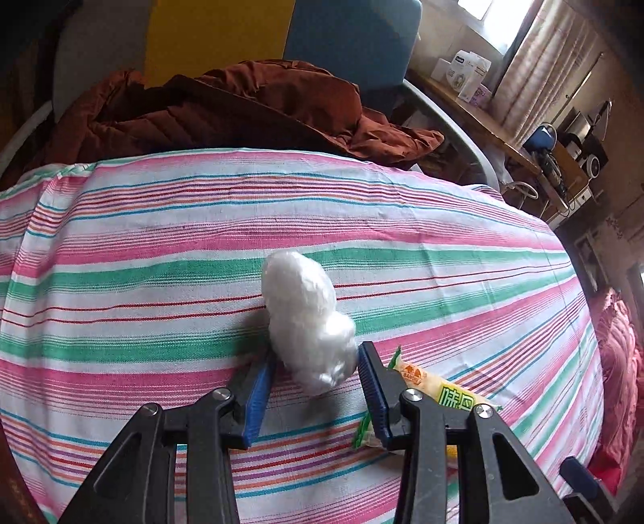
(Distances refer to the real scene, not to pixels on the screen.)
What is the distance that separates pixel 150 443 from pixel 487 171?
2.089ft

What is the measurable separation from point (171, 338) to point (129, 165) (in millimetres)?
171

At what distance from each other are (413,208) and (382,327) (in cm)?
12.8

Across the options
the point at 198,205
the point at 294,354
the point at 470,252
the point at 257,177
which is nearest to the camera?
the point at 294,354

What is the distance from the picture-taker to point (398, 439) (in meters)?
0.07

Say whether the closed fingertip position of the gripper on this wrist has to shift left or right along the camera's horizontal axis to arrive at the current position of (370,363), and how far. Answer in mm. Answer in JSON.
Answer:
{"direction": "right", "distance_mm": 23}

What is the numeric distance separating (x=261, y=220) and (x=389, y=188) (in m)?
0.13

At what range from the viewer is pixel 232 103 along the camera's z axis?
229mm

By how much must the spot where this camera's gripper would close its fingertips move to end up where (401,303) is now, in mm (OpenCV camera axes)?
(60, -19, 36)

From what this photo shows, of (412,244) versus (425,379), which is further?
(412,244)

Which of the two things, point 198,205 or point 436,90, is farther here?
point 436,90

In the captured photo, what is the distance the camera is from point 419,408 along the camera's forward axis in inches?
2.82

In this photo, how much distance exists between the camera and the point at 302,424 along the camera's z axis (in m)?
0.12

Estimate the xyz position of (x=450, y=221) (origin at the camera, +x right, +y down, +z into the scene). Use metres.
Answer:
(0.141, -0.063, 0.228)

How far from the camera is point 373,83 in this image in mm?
561

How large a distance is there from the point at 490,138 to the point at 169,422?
90.7 centimetres

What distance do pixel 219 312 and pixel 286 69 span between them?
34.2 cm

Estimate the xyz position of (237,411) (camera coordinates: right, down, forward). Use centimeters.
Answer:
(-2.6, 4.4, 7.2)

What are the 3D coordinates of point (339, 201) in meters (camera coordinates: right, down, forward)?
(0.019, -0.065, 0.194)

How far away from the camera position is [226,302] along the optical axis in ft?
0.44

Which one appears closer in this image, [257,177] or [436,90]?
[257,177]

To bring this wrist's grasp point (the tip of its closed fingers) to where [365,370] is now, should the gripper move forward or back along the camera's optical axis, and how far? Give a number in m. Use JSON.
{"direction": "back", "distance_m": 0.028}

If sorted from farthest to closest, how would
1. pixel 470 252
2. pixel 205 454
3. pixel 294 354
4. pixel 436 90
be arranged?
pixel 436 90 > pixel 470 252 > pixel 294 354 > pixel 205 454

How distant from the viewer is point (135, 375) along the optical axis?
100 millimetres

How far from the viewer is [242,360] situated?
4.81 inches

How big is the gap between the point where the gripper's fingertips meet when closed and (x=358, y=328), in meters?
0.03

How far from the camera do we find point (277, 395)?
12.0 cm
